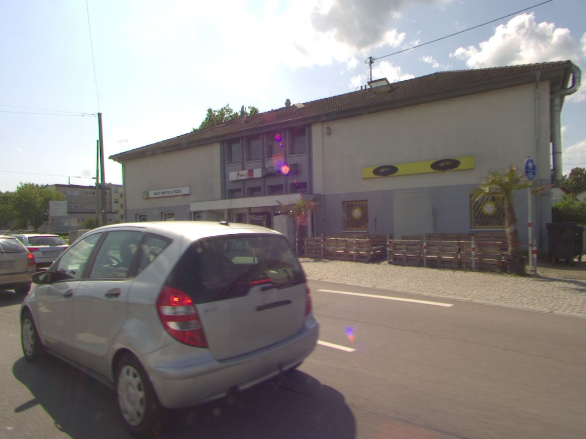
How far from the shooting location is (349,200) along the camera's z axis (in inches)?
716

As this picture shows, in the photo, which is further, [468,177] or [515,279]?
[468,177]

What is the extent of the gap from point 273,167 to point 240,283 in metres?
16.9

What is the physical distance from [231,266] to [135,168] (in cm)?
2652

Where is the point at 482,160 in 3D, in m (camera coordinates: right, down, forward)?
(7.85, -2.36, 14.80)

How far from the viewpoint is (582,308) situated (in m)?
6.47

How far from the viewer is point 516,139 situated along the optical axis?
556 inches

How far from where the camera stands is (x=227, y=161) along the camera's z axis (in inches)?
902

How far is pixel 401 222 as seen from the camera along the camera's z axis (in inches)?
660

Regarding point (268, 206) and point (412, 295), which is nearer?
point (412, 295)

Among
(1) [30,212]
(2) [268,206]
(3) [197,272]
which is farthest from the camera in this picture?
(1) [30,212]

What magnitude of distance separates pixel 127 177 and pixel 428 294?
26.3 m

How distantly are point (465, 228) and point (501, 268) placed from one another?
5.49 meters

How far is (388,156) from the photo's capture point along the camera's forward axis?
1707 centimetres

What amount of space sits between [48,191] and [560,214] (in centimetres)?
8298

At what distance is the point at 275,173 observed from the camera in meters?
20.4

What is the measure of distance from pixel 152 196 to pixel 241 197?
826 centimetres

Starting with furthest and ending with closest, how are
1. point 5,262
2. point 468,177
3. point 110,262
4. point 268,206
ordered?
point 268,206 → point 468,177 → point 5,262 → point 110,262

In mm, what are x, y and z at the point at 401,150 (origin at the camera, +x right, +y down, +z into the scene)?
(5010, -3069, 16717)

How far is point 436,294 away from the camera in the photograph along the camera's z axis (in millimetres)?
8181

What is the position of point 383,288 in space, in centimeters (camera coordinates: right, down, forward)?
(234, 170, 929)

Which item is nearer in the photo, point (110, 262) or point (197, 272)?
point (197, 272)

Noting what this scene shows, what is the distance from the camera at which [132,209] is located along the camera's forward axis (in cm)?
2837
